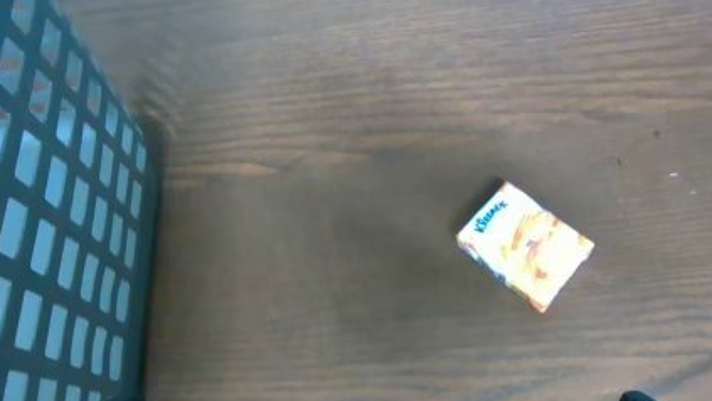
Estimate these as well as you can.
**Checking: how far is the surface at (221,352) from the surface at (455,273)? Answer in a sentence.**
The segment joining the surface at (221,352) and the surface at (455,273) has a length of 6.9 inches.

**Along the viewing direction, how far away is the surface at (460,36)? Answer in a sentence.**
The range from the camera to the surface at (460,36) is 18.6 inches.

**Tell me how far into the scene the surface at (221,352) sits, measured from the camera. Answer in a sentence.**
In this image, the depth of the surface at (221,352) is roughly 15.2 inches.

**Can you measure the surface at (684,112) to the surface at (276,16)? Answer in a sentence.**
The actual distance between the surface at (684,112) and the surface at (276,16) is close to 14.0 inches.

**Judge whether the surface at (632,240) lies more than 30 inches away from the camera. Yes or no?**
No

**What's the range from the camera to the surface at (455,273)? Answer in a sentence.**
Seen from the camera, the surface at (455,273) lies at a depth of 15.1 inches.

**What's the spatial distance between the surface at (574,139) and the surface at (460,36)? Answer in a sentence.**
The estimated distance from the surface at (460,36) to the surface at (574,139) is 5.3 inches.

